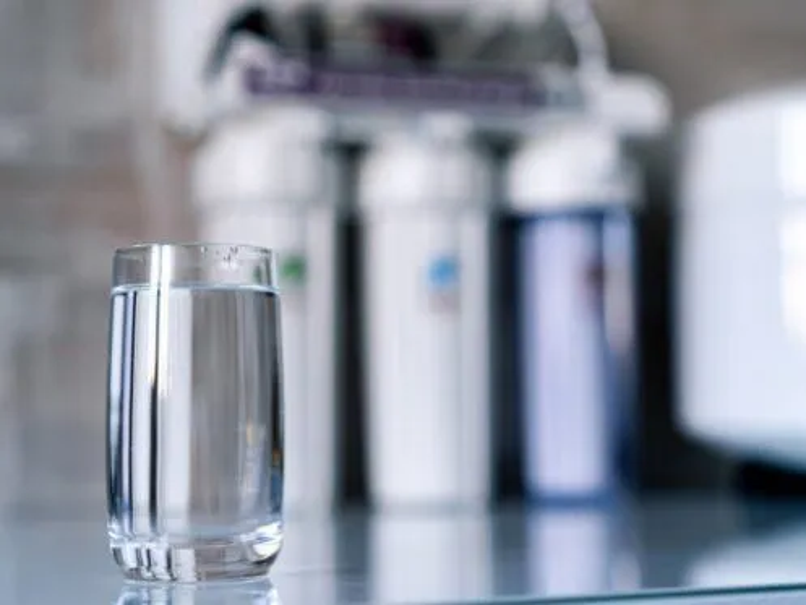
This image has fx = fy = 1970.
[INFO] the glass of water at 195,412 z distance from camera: 74.9 cm.
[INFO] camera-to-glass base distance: 72.1 cm.
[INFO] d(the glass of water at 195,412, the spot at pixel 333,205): 28.2 cm.
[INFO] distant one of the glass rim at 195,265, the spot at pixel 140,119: The spot at pixel 140,119.
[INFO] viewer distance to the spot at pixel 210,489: 74.3 cm.
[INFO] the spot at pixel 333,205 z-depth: 101.2 cm.
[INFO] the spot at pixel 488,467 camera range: 101.3 cm.
